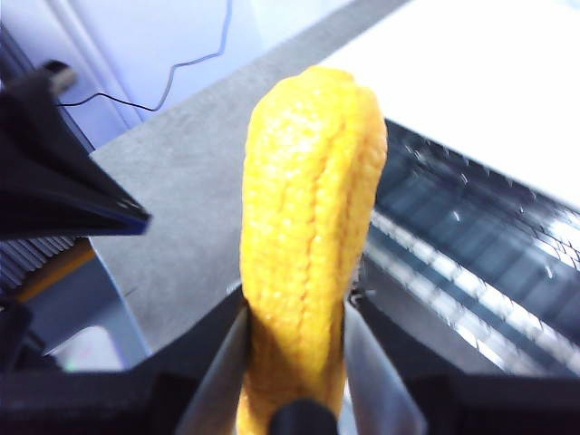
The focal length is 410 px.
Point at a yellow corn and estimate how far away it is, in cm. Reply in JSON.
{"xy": [308, 217], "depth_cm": 10.1}
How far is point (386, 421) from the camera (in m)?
0.089
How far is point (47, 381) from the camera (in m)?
0.057
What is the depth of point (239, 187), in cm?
58.5
